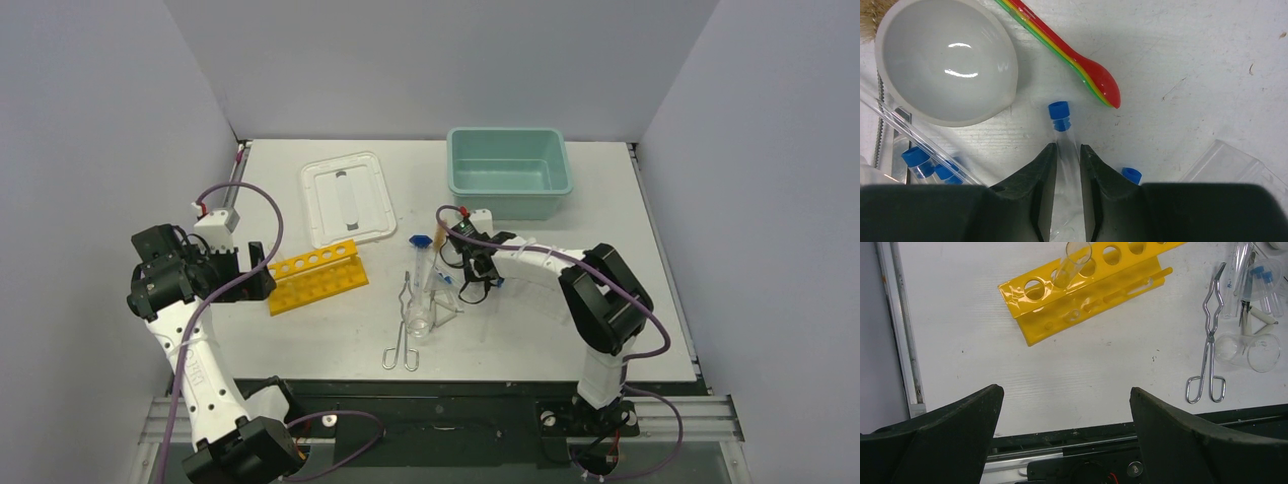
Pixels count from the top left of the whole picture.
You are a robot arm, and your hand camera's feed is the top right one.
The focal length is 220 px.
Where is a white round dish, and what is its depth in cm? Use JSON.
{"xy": [944, 60], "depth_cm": 11.3}
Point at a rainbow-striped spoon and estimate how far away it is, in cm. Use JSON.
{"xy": [1077, 60], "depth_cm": 12.9}
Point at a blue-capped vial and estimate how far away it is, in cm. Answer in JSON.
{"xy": [1058, 109], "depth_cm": 13.7}
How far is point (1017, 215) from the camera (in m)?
0.048
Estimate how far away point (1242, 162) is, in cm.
17.3
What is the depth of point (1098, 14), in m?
0.129
